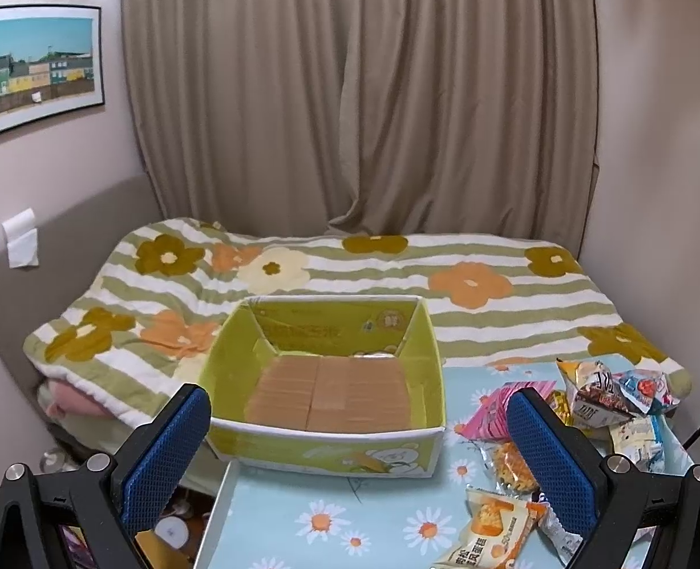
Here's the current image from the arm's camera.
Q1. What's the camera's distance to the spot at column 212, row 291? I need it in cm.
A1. 124.3 cm

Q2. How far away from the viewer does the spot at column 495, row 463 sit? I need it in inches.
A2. 16.2 in

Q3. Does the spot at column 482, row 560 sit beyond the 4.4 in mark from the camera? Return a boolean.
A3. true

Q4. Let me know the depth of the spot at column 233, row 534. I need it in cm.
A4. 35.1 cm

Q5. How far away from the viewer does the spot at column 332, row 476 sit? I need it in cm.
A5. 43.5 cm

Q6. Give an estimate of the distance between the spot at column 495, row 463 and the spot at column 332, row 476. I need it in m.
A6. 0.228 m

